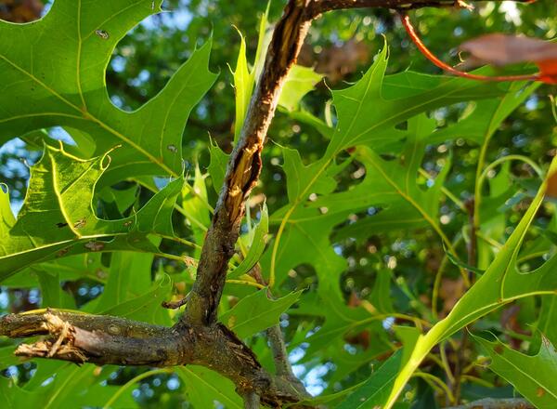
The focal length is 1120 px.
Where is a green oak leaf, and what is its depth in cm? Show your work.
Location: (257, 312)
Edge pixels: (226, 324), (301, 294)
Span in the image = √((301 − 226)² + (324 − 294)²) = 81 px
Real span ≈ 2.7 cm
Distance from the camera = focal length × real span ÷ span in the image = 1120 × 2.7 ÷ 81 = 37.3 cm
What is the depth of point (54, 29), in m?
0.386
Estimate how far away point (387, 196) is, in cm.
49.7
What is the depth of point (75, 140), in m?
0.440
